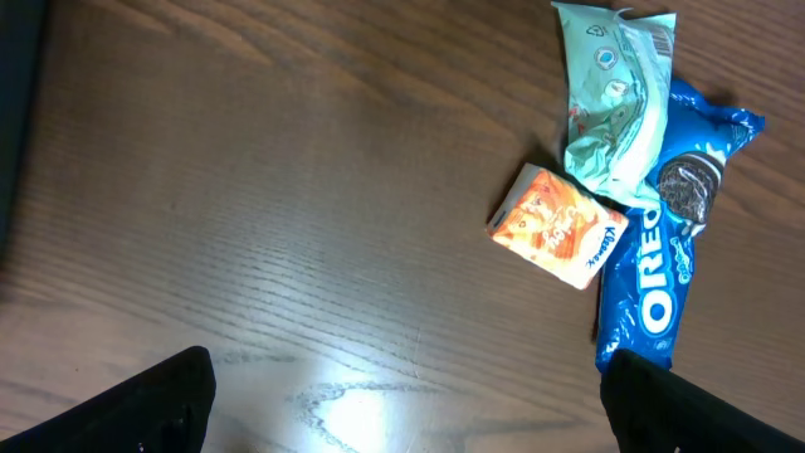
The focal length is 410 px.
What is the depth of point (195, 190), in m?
0.258
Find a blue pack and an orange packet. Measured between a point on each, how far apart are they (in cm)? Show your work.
Blue pack: at (647, 276), depth ≈ 26.2 cm
Orange packet: at (551, 224), depth ≈ 24.8 cm
Offset across the image ≈ 7.5 cm
Depth offset = 26.2 - 24.8 = 1.4 cm
Straight-line distance = sqrt(offset across the image^2 + depth offset^2) = sqrt(7.5^2 + 1.4^2) = 7.6 cm
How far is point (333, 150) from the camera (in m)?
0.260
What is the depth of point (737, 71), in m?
0.271
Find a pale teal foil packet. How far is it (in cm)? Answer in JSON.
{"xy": [619, 49], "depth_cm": 22.9}
